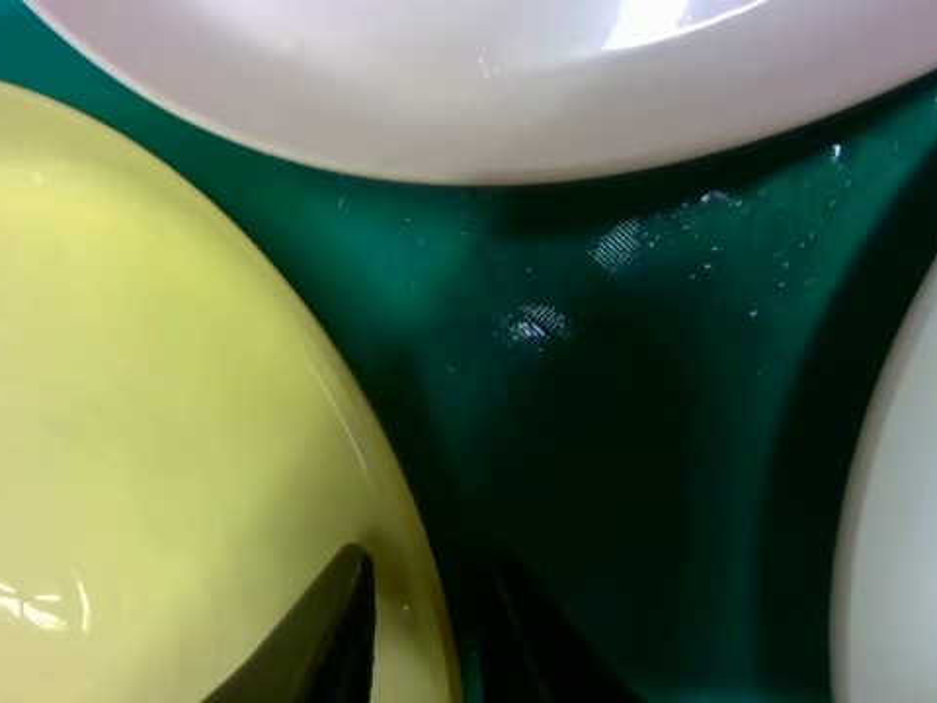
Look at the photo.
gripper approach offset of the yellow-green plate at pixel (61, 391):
0.029m
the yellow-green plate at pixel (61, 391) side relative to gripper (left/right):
left
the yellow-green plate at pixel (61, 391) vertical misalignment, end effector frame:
up: 0.016m
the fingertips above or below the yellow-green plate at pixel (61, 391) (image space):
below
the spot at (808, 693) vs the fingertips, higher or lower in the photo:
lower
